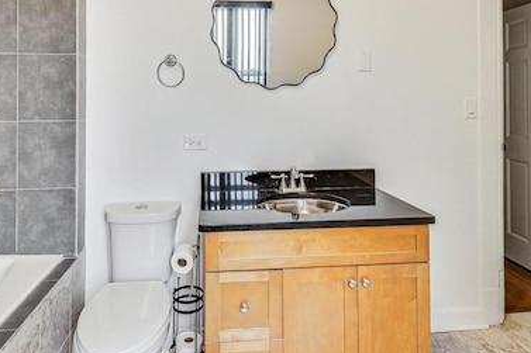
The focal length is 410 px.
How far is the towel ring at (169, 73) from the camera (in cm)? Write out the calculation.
Edges: (170, 53), (170, 88)
Actual size ≈ 17.6 cm
Size in the image = 88 − 53 = 35 px
Distance = focal length × actual size ÷ size in the image = 410 × 17.6 ÷ 35 = 206.2 cm
